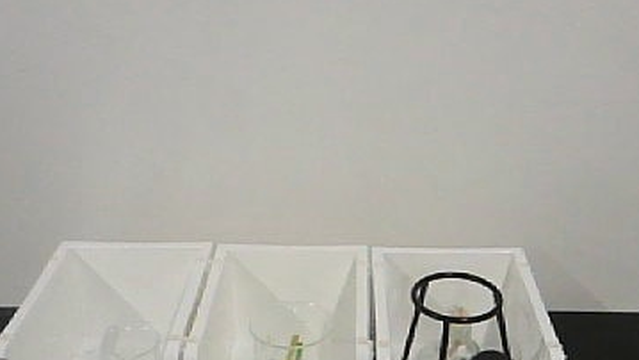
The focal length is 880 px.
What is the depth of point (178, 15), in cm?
85.8
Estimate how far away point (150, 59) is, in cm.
87.6
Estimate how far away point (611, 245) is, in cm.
95.2
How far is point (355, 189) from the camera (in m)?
0.935
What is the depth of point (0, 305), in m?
0.997
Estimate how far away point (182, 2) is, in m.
0.853
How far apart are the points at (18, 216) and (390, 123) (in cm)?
41.7
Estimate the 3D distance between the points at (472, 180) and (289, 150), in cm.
19.5
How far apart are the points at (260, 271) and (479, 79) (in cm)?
29.5
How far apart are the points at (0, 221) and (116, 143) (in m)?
0.170
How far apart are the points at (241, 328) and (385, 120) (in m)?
0.265
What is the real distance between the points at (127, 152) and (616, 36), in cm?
51.0
